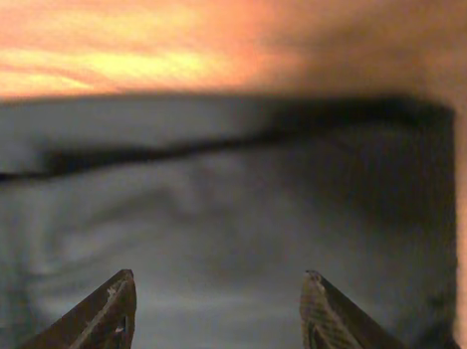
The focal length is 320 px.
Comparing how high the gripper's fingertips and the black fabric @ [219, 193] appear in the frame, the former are lower.
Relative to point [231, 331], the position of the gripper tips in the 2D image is higher.
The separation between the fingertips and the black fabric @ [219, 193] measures 4 in.
